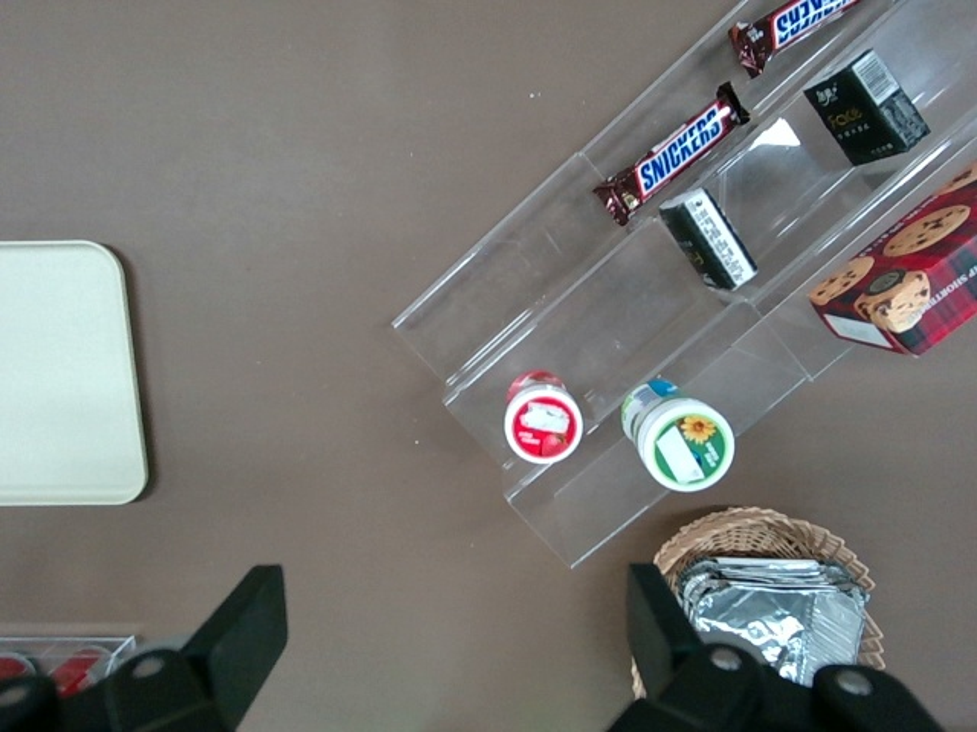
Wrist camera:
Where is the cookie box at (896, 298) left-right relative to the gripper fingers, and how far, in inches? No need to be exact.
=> 9 right
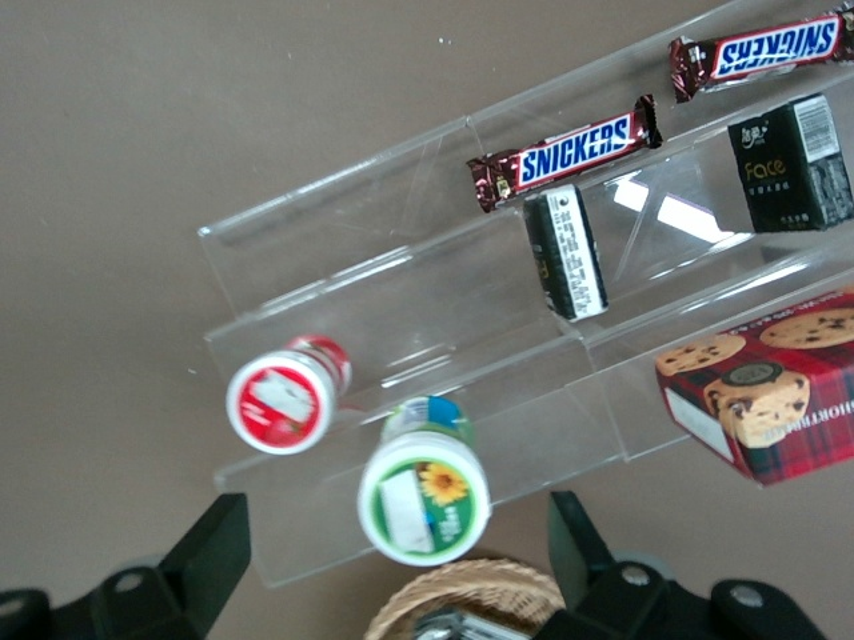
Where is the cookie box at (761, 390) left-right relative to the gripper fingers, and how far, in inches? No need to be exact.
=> 6 right
